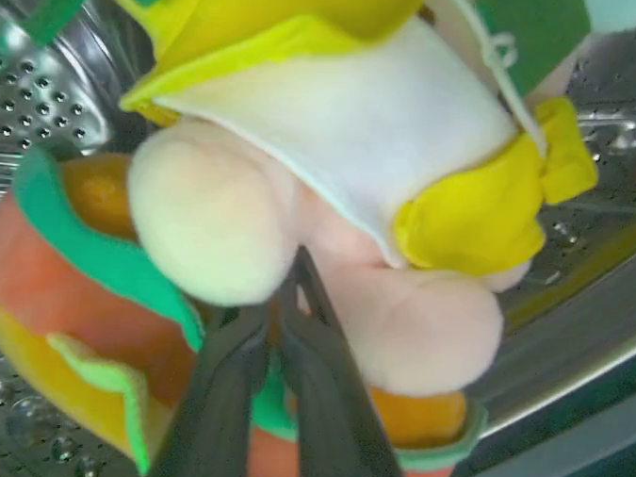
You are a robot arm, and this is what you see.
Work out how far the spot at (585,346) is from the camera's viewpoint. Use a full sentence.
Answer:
The estimated depth of the spot at (585,346) from the camera is 15.0cm.
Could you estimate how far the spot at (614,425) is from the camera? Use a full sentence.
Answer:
The distance from the camera to the spot at (614,425) is 13.7cm.
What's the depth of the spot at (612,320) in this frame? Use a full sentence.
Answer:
In camera coordinates, the spot at (612,320) has a depth of 14.9cm.
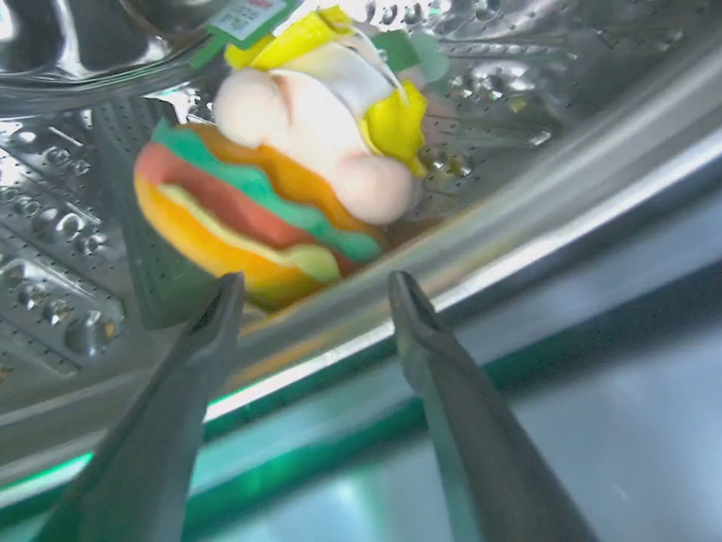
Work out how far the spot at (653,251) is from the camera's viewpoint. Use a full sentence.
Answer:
The estimated depth of the spot at (653,251) from the camera is 10.1cm.
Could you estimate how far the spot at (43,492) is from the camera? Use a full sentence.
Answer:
The distance from the camera to the spot at (43,492) is 9.3cm.
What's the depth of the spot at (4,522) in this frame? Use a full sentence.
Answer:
In camera coordinates, the spot at (4,522) has a depth of 8.8cm.
